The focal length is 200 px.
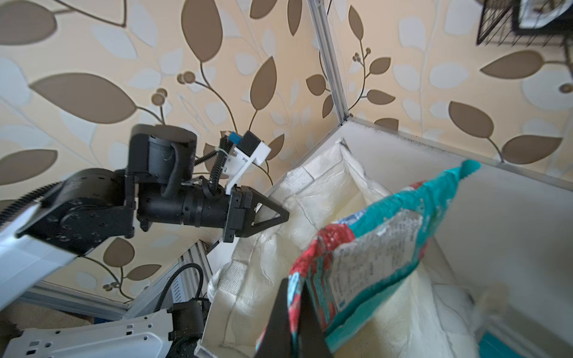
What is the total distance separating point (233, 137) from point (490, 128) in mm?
581

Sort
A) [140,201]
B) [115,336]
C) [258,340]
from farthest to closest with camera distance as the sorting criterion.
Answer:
[115,336] → [140,201] → [258,340]

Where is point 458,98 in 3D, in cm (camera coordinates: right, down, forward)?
(39.8, -17.0, 48.5)

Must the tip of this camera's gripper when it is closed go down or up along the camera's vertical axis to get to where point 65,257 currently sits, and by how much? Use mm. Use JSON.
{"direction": "down", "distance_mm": 30}

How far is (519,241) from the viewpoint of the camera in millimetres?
381

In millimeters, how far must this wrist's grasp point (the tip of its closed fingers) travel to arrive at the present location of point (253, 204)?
209

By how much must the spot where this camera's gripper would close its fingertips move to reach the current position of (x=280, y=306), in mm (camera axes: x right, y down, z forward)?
(-3, -9, -28)

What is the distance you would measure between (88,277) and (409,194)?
0.824 m

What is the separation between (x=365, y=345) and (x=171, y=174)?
1.316 ft

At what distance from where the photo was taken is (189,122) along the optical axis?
0.552m

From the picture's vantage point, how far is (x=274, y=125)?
70.9 cm

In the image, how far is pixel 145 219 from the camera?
253 mm

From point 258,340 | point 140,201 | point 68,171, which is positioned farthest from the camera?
point 68,171

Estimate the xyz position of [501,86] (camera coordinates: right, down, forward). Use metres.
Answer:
(0.422, -0.167, 0.407)

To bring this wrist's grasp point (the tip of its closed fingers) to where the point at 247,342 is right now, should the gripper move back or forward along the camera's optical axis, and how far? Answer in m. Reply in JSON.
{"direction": "back", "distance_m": 0.035}

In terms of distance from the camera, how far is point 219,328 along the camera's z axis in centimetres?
24.7

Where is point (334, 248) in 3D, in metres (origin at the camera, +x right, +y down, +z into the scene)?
(0.020, 0.033, 0.095)

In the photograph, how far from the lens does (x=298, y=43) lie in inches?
25.37

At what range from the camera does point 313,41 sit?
2.205 feet

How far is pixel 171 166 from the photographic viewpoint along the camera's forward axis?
0.234m

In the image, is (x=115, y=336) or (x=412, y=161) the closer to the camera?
(x=115, y=336)

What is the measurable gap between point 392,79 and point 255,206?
545 mm

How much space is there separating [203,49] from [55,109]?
0.323 meters

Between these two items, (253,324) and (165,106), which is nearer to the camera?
(253,324)

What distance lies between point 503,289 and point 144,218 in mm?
579

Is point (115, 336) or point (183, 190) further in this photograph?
point (115, 336)

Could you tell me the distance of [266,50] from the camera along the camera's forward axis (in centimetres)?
59.4
